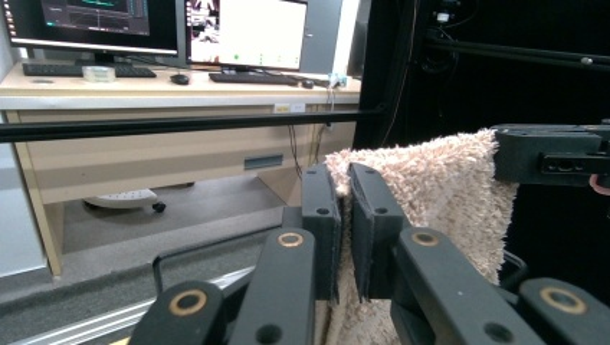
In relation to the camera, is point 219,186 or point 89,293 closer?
point 89,293

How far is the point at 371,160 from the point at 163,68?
1.594m

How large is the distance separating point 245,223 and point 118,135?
36.91 inches

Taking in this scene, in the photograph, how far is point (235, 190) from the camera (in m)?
1.987

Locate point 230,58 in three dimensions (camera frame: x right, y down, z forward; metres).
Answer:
(-0.367, -0.571, 1.560)

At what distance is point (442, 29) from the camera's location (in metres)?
1.242

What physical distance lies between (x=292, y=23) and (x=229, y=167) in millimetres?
833

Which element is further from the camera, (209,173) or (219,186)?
(219,186)

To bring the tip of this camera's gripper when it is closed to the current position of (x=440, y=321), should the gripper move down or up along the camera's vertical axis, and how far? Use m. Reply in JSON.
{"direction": "down", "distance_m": 0.018}

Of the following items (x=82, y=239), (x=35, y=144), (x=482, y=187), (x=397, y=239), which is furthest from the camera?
(x=82, y=239)

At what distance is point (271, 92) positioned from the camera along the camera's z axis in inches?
55.17

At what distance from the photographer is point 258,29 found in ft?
5.120

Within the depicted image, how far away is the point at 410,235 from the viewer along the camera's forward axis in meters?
0.072

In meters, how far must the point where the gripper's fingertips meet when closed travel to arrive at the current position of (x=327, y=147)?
1.564

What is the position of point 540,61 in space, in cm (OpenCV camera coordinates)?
(73.7, -34.6, 96.4)

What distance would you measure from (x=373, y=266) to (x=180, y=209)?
5.870 feet

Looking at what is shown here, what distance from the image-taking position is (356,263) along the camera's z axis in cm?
8.7

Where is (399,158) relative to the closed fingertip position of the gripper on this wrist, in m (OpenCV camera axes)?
(0.024, -0.011, 0.001)

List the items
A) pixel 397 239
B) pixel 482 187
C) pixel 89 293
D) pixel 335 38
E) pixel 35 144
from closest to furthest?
pixel 397 239 → pixel 482 187 → pixel 35 144 → pixel 89 293 → pixel 335 38

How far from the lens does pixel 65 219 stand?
1523 mm

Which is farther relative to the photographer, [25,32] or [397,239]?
[25,32]

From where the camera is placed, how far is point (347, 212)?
0.309ft

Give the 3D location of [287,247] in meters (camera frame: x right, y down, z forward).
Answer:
(-0.004, 0.017, 0.068)

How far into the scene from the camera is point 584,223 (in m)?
0.933

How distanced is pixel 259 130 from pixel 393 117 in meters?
0.605

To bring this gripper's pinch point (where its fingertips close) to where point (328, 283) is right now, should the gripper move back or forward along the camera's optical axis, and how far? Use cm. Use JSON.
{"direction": "back", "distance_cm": 3.3}

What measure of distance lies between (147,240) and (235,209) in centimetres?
49.3
